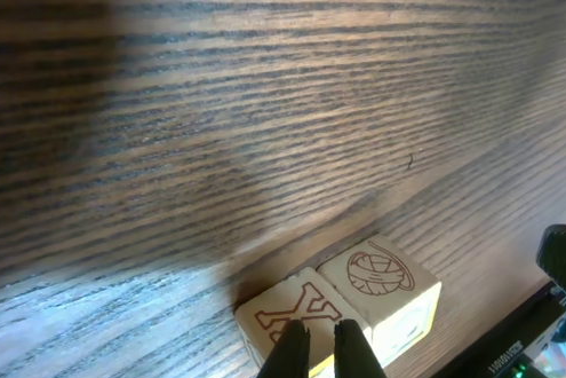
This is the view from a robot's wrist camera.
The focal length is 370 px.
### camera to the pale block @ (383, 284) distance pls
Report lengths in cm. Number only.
12

